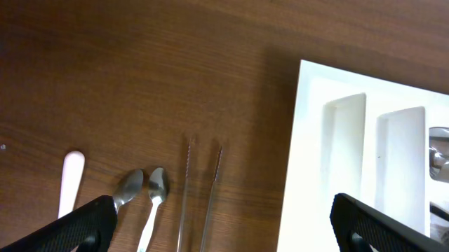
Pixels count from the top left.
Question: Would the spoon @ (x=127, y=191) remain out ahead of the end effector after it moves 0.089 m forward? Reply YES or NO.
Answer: YES

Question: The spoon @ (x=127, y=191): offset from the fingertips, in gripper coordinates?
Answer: left by 0.11 m, down by 0.11 m, forward by 0.13 m

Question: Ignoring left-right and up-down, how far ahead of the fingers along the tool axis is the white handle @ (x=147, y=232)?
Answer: approx. 0.11 m

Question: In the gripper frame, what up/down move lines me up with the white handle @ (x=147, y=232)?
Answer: down by 0.16 m

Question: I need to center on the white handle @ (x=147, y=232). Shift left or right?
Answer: left

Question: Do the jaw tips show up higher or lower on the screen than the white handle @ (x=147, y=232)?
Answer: higher

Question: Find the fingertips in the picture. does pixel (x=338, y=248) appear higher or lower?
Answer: lower

